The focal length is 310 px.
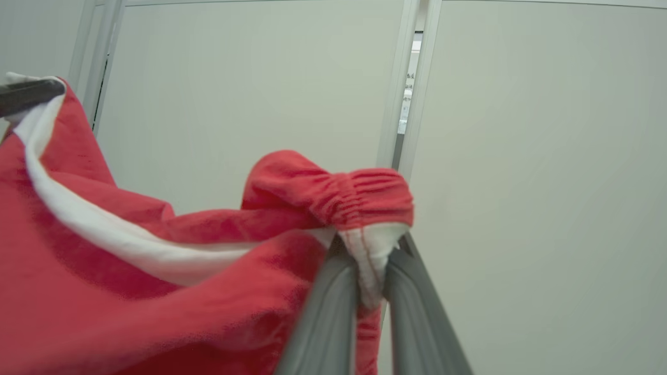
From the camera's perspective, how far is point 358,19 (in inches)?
24.79

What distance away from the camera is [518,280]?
0.536m

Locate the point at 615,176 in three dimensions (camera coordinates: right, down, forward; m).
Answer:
(0.484, -0.019, 0.488)

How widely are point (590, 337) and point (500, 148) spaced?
1.195 feet

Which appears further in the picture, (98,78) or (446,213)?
(98,78)

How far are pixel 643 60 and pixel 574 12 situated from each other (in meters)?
0.145

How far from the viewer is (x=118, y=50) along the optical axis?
2.772 ft

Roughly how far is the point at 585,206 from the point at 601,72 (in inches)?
9.40

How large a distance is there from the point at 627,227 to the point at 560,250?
0.377 ft

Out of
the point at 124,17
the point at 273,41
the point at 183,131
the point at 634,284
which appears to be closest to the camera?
the point at 634,284

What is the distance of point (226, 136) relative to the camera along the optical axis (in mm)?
731

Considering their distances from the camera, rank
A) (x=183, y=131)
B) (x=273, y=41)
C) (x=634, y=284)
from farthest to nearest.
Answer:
1. (x=183, y=131)
2. (x=273, y=41)
3. (x=634, y=284)

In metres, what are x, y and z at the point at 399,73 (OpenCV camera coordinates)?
(0.130, -0.224, 0.601)

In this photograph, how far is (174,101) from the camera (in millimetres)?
780

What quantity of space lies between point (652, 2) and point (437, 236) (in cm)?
56.0

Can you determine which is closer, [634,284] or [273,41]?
[634,284]

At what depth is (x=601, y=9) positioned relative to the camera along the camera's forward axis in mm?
494

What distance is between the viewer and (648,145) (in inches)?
18.52

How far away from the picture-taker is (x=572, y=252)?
1.670ft

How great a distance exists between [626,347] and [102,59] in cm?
132.6

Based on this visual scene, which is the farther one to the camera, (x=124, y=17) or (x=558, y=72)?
(x=124, y=17)

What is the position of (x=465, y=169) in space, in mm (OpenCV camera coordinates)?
(247, -34, 567)

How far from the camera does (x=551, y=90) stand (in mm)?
521
